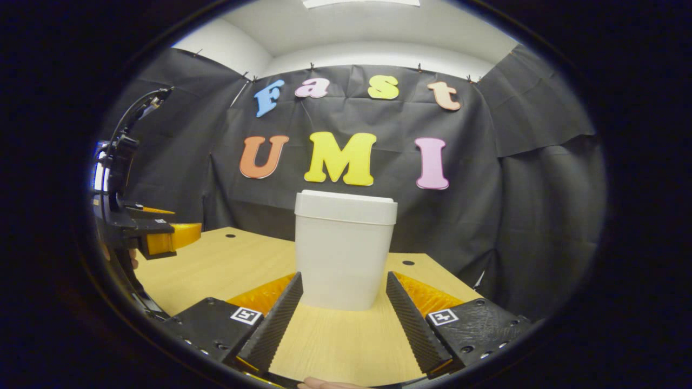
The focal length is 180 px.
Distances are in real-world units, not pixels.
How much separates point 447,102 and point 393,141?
1.646 feet

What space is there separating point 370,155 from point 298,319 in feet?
2.662

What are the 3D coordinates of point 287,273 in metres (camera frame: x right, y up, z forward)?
(-0.194, -0.264, 0.485)

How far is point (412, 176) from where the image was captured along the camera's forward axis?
787 millimetres

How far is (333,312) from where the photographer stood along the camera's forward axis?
32.0 centimetres

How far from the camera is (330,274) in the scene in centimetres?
31.1

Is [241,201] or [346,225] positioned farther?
[241,201]

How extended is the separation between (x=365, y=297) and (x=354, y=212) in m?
0.218

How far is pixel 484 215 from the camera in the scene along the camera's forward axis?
2.274 feet

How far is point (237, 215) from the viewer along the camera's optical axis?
2.899 feet

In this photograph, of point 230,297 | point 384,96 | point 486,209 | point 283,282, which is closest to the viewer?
point 283,282

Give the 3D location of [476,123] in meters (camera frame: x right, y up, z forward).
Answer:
(0.762, 0.520, 0.709)

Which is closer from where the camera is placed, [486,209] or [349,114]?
[486,209]

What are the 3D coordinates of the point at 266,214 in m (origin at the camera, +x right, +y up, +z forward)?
(-0.443, -0.085, 0.862)

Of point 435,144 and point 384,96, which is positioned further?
point 384,96

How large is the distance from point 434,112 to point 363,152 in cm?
52.4

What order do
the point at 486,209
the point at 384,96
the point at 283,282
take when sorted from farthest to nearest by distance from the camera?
the point at 384,96 > the point at 486,209 > the point at 283,282

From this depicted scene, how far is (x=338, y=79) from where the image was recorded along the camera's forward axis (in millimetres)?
894

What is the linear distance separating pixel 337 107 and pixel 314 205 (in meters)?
0.854

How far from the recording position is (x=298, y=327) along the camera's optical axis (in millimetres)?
245

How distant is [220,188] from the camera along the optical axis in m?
0.884

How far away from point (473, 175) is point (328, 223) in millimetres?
842

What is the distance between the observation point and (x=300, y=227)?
30.4 centimetres
